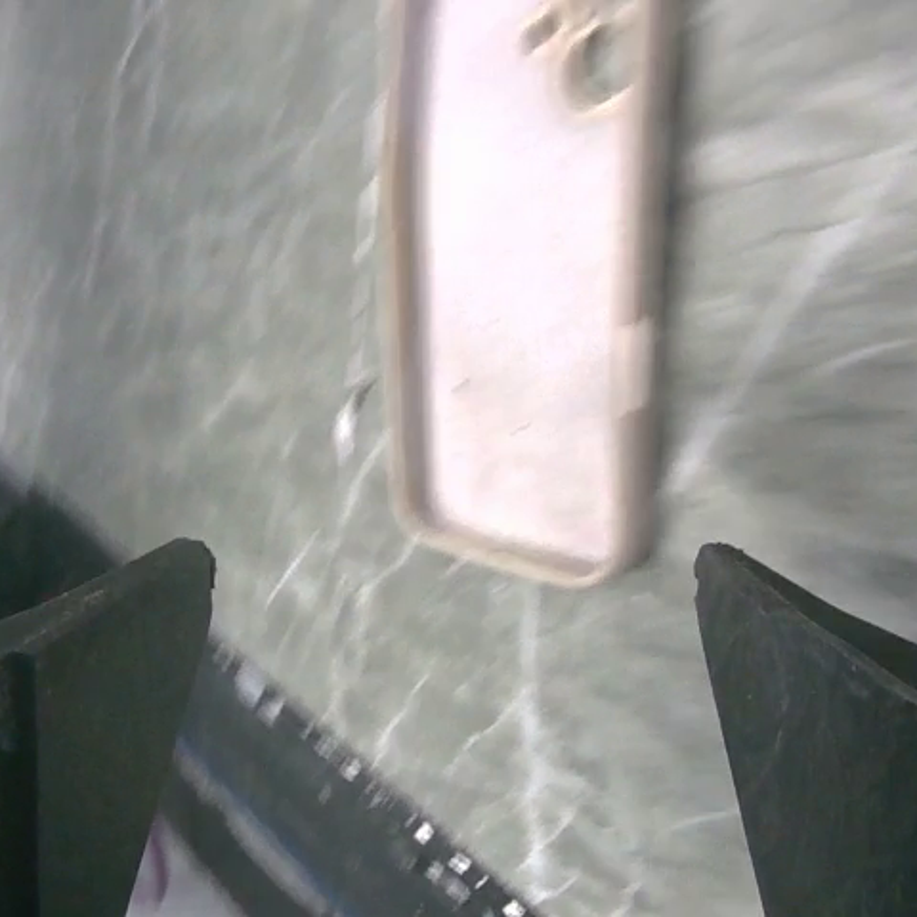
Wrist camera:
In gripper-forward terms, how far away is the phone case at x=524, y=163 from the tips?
3.9 in.
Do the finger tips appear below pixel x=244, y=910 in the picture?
No.
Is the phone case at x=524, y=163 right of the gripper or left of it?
Right.
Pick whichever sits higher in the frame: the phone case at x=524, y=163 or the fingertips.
The phone case at x=524, y=163.
